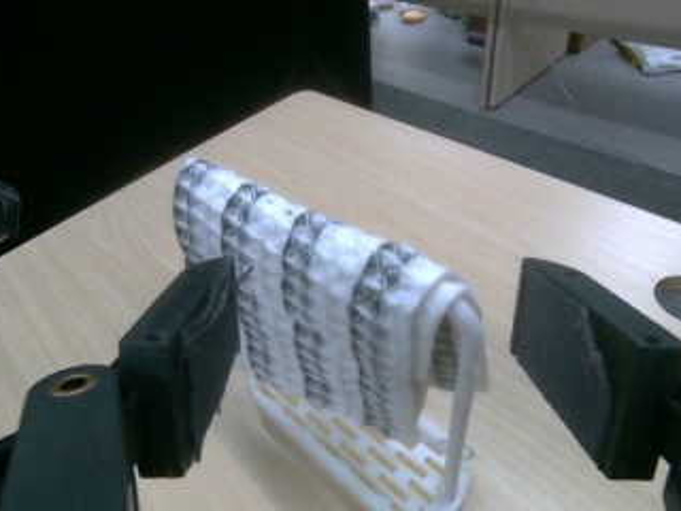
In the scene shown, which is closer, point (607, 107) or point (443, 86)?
point (607, 107)

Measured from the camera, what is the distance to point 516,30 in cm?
158.3

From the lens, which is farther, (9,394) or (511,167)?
(511,167)

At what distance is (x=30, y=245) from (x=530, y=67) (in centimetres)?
179.4

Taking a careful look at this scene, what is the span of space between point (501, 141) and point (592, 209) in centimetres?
124.1

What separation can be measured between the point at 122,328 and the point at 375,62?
6.600 ft

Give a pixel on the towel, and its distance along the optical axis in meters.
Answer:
(330, 299), 0.171 meters

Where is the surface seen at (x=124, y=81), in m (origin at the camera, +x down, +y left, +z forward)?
(-0.419, 0.522, 1.104)

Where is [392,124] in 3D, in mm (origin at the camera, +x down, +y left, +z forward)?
(-167, -66, 591)

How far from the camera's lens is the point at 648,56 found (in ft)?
5.85

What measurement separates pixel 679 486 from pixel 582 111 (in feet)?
6.12

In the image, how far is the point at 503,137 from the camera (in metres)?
1.60

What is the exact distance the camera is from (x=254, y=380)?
12.78 inches

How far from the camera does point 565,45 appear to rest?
1864 millimetres

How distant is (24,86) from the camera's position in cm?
94.2

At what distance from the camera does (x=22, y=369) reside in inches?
15.26

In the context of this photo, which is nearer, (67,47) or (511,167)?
(511,167)

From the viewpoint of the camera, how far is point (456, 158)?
52.4cm
